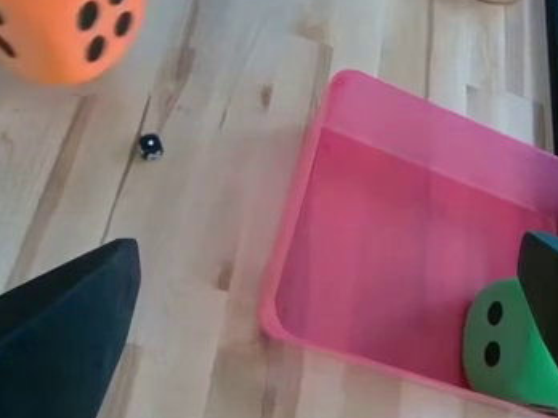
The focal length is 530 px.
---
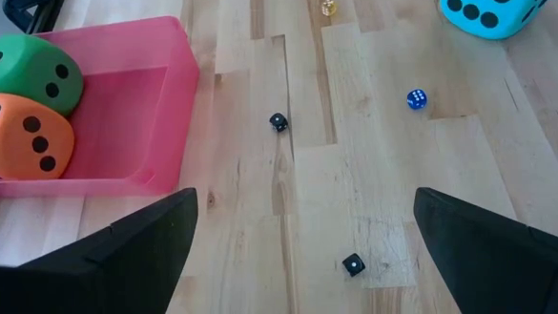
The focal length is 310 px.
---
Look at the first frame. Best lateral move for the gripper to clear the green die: left.
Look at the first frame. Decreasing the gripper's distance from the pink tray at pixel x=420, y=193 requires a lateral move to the right.
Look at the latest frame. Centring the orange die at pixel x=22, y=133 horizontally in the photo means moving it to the right.
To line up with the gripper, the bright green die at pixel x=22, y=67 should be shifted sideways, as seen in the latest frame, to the right.
